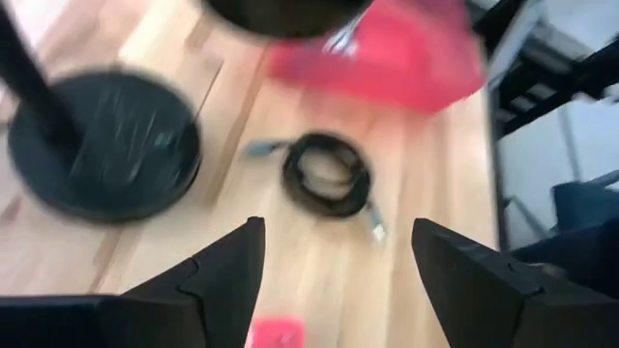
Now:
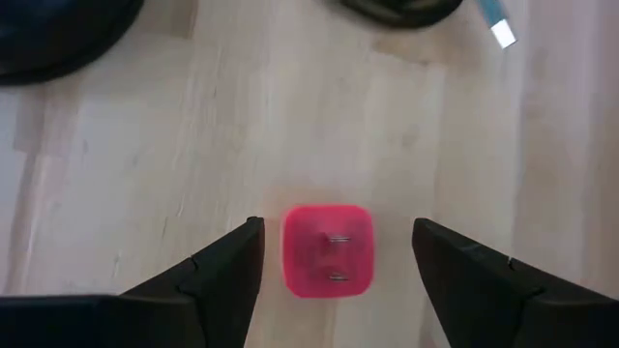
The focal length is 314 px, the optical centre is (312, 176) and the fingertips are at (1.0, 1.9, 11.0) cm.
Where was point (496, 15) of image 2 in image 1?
[376, 223]
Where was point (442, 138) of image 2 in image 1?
[345, 284]
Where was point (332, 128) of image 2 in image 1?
[286, 272]
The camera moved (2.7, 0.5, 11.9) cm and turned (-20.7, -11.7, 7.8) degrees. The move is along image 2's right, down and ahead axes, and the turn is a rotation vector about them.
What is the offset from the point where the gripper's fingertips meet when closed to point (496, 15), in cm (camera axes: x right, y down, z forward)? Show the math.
Same point in image 1: (376, 223)
Lens distortion: small
With the camera's turn undone = (376, 223) rotated by (20.7, 11.7, -7.8) degrees = (447, 93)
Shift in y = 93 - 15 = 78 px
Pixels from centre = 93 - 176 = -83 px
Depth = (focal length * move down - pixels from centre * move ahead) / shift = (314 * 0.5 - (-83) * 11.9) / 78 = (157 - (-987.7)) / 78 = 1144.7 / 78 = 14.7 cm
Right of the camera ≈ 8.8 cm
Down from the camera ≈ -7.7 cm
Offset = (right, down, depth) - fingertips = (8.8, -7.7, 14.7) - (1.0, 1.9, 11.0) = (7.8, -9.6, 3.7) cm
If I closed now, would that point be between the fingertips? no
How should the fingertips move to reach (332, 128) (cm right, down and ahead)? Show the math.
Same point in image 1: (286, 272)
Lens distortion: small
With the camera's turn undone = (286, 272) rotated by (20.7, 11.7, -7.8) degrees = (356, 154)
Shift in y = 154 - 128 = 26 px
Pixels from centre = 154 - 176 = -22 px
Depth = (focal length * move down - pixels from centre * move ahead) / shift = (314 * 0.5 - (-22) * 11.9) / 26 = (157 - (-261.8)) / 26 = 418.8 / 26 = 16.1 cm
Right of the camera = (x - centre x) * depth / focal length = (332 - 312) * 16.1 / 314 = 1.0 cm
Down from the camera = (y - centre y) * depth / focal length = (128 - 176) * 16.1 / 314 = -2.5 cm
Offset = (right, down, depth) - fingertips = (1.0, -2.5, 16.1) - (1.0, 1.9, 11.0) = (0.0, -4.4, 5.1) cm
If I closed now, would that point be between the fingertips? no
